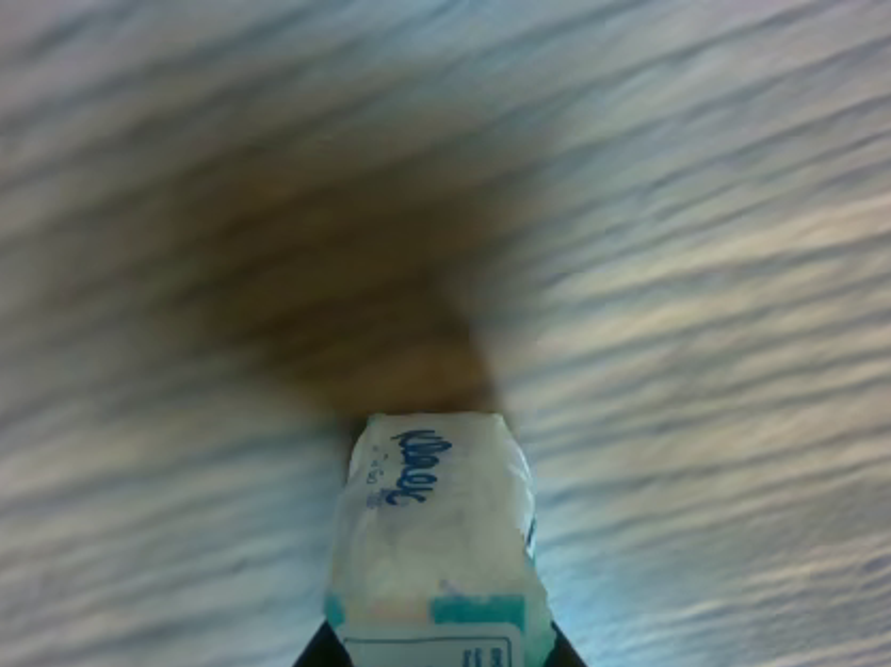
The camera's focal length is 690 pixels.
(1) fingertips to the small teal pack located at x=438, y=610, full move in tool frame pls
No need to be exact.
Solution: 0 centimetres to the left / 2 centimetres up / 2 centimetres back
